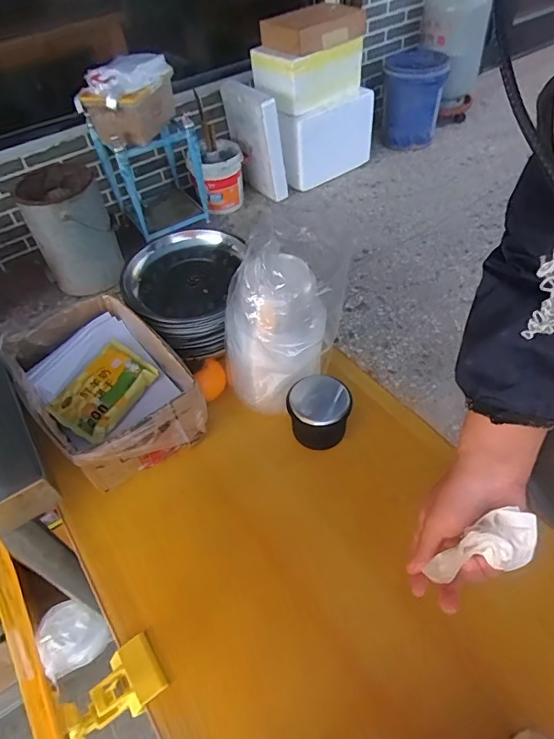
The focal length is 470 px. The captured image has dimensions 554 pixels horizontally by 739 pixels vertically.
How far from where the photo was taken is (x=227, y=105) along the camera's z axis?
2024mm

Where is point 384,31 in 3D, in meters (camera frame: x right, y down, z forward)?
(0.517, -1.629, 2.256)

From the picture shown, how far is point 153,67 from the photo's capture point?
5.456 ft

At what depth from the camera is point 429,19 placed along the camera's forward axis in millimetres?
2264

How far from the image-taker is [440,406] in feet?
4.467

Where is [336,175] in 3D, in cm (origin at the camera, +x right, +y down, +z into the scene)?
(28.3, -92.4, 222.9)

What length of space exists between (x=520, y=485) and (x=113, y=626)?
0.385 metres

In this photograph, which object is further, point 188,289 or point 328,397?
point 188,289

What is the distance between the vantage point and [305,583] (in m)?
0.459

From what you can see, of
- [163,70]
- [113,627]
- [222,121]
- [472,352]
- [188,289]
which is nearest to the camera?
[472,352]

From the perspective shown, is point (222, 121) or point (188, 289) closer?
point (188, 289)

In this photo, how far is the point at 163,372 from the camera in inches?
22.69

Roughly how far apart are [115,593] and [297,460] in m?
0.229

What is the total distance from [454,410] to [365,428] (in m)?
0.902

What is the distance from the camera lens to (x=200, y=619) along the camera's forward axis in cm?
44.4

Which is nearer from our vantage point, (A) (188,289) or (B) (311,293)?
(B) (311,293)

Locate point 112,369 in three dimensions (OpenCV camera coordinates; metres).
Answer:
(-0.204, 0.000, 0.579)

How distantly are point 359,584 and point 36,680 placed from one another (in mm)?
281

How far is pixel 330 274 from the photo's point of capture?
5.798 feet

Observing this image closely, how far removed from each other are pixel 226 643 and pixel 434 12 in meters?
2.792

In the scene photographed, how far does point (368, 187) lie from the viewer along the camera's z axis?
217.4cm

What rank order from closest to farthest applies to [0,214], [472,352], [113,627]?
[472,352], [113,627], [0,214]

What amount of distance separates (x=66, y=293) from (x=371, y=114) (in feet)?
5.241
